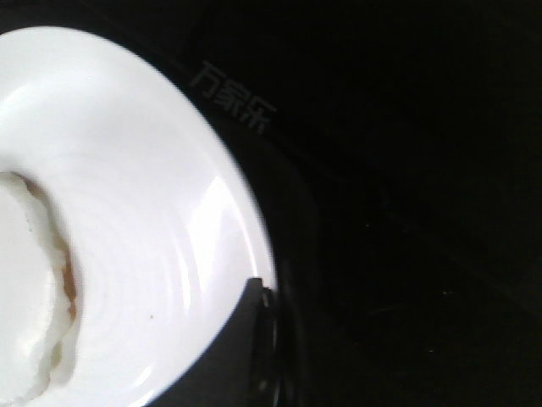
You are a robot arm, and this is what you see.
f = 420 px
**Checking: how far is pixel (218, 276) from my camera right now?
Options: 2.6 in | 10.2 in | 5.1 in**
5.1 in

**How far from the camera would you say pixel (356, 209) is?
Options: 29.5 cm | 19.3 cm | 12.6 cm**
19.3 cm

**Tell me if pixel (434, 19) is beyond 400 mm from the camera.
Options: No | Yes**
No

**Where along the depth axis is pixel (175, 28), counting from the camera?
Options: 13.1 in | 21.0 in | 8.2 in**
8.2 in

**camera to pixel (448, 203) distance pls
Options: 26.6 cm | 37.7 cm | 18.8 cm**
18.8 cm

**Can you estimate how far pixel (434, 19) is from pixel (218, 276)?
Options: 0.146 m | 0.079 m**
0.146 m

